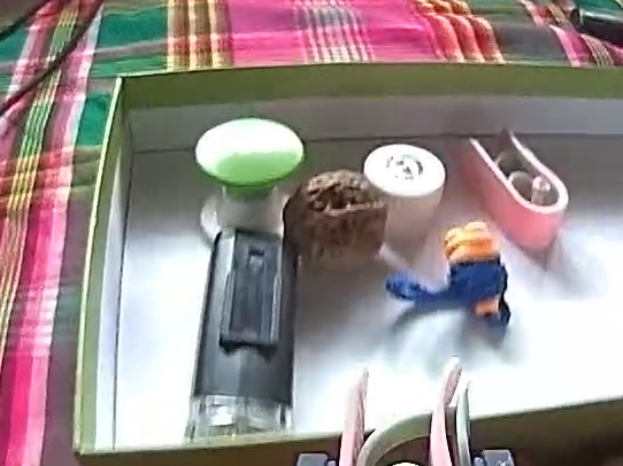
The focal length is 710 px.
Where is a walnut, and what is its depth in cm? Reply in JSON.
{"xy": [335, 215], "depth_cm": 20.6}
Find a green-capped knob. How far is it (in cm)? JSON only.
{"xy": [239, 153], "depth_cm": 20.9}
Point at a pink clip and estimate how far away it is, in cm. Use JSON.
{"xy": [527, 200], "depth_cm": 24.8}
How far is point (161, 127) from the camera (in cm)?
24.3
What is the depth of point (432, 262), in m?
0.231
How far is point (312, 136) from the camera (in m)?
0.260
